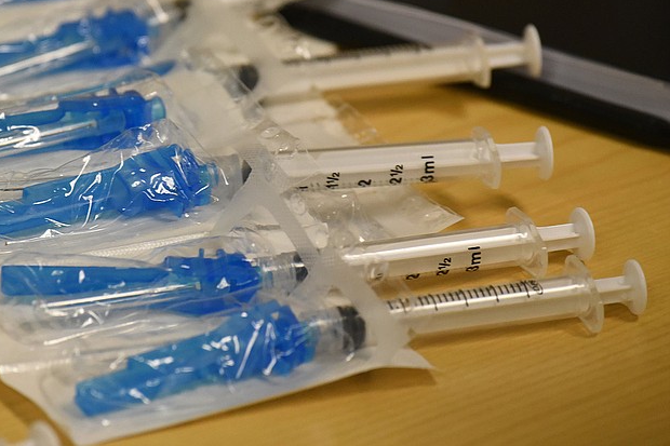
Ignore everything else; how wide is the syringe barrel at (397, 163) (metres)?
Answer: A grasp on the syringe barrel at (397, 163) requires a jaw opening of about 0.011 meters.
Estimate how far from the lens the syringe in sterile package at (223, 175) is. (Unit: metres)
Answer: In camera coordinates, the syringe in sterile package at (223, 175) has a depth of 0.410 meters.
